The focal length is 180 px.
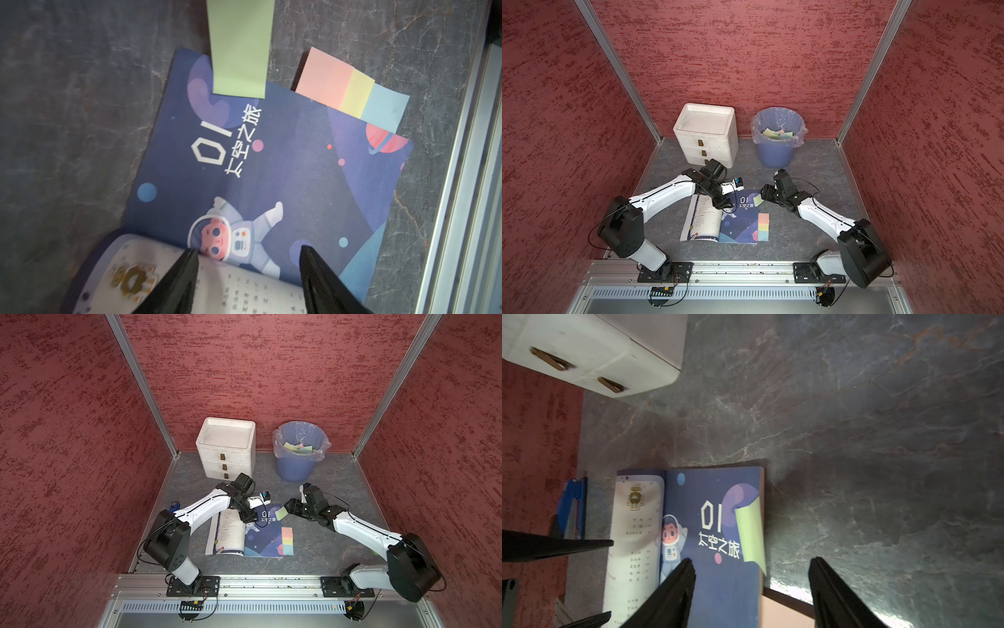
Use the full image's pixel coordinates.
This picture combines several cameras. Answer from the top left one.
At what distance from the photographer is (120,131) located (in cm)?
17.6

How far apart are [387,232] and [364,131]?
0.11m

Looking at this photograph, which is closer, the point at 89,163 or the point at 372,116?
the point at 89,163

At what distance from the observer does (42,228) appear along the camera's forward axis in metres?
0.17

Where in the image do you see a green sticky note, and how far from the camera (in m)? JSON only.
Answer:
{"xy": [241, 48], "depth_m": 0.158}

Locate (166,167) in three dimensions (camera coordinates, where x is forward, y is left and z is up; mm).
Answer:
(177, 82, -11)

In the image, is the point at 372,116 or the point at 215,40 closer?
the point at 215,40

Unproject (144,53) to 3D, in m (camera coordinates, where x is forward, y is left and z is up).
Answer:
(0.180, 0.108, 0.098)

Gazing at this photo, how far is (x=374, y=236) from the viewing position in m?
0.19

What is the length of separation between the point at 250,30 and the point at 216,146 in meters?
0.10

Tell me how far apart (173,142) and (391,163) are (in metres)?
0.23

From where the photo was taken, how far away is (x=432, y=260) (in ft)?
0.66

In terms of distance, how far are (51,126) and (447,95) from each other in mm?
432

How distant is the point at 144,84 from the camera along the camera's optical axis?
0.588 feet

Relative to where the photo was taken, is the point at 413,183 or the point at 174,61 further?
the point at 413,183

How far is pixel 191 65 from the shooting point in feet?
0.58

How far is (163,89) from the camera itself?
0.18 m

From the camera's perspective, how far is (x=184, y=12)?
0.606 ft
